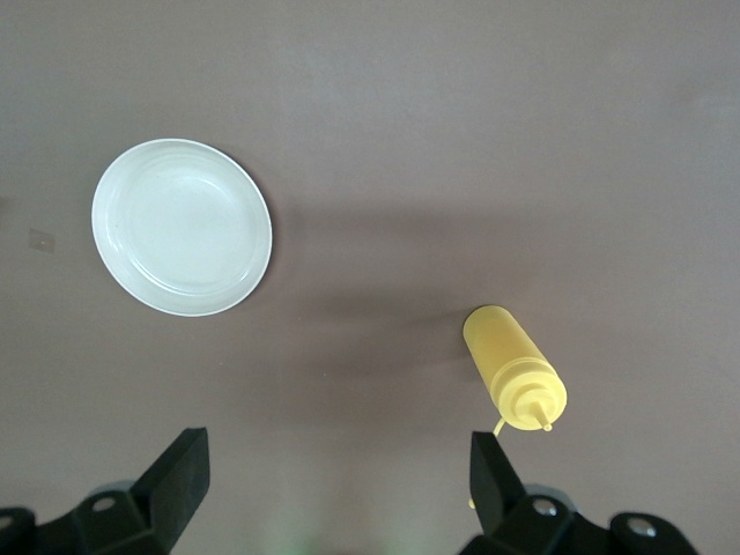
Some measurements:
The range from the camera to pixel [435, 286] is 53.7 centimetres.
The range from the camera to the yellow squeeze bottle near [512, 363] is 40.9 centimetres.
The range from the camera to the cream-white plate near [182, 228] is 50.8 centimetres.
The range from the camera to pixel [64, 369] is 56.7 centimetres.
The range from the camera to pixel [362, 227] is 51.6 centimetres.
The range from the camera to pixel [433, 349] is 56.2 centimetres.
